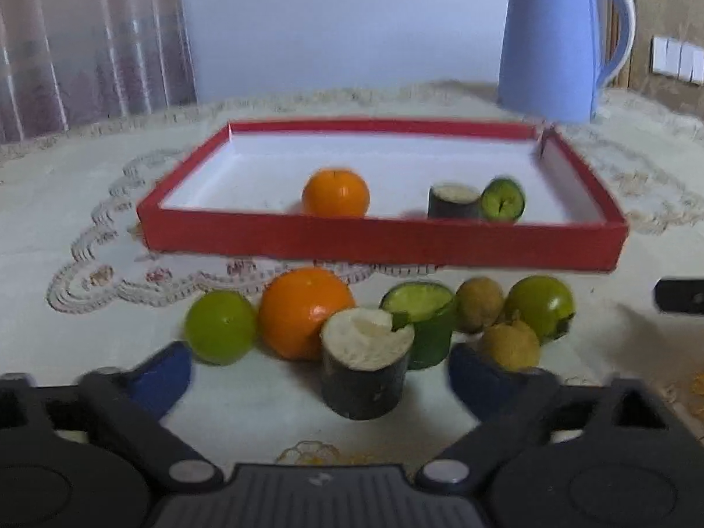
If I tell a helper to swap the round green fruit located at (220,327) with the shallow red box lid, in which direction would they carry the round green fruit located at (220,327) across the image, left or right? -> right
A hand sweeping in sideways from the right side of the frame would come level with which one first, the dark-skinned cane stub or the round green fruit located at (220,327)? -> the dark-skinned cane stub
